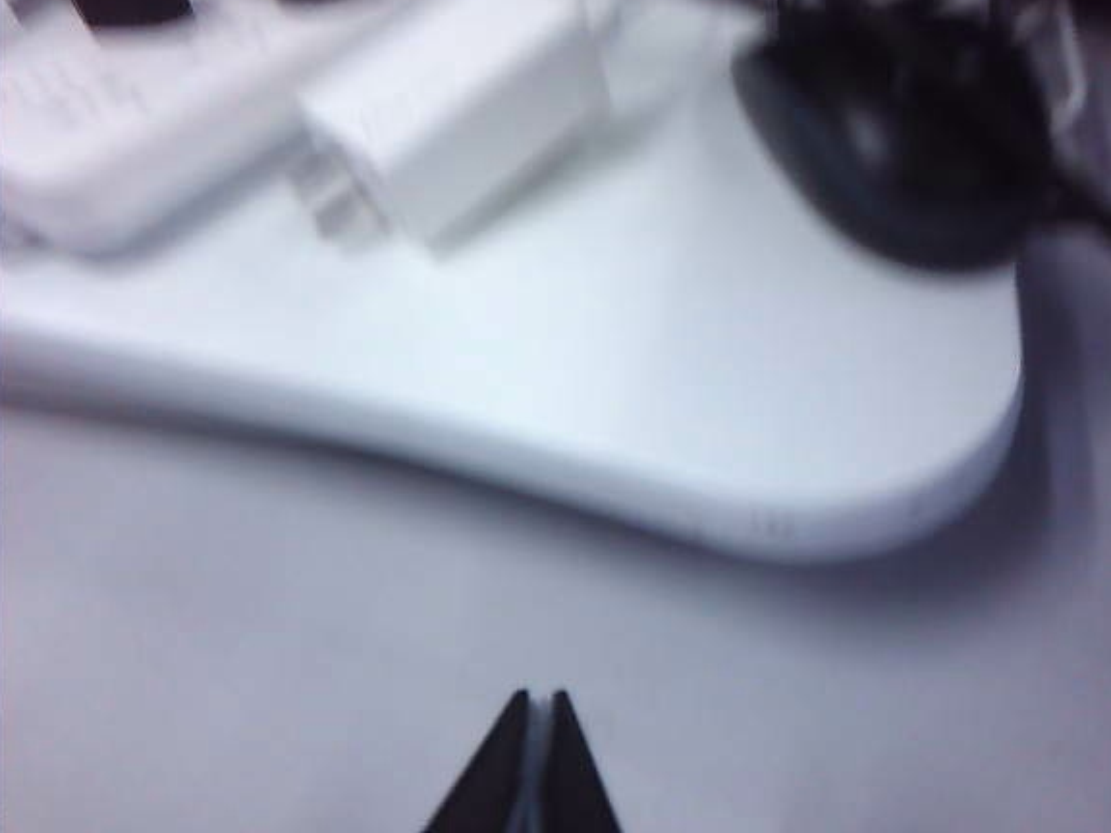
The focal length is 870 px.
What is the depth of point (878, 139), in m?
0.20
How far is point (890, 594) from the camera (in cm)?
21.5
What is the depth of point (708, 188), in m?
0.24
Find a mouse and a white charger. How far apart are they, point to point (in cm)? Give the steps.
Mouse: at (872, 143), depth ≈ 20.0 cm
White charger: at (479, 85), depth ≈ 21.7 cm
Difference across the image ≈ 9.4 cm
Depth difference = 21.7 - 20.0 = 1.7 cm
Straight-line distance = sqrt(difference across the image^2 + depth difference^2) = sqrt(9.4^2 + 1.7^2) = 9.6 cm
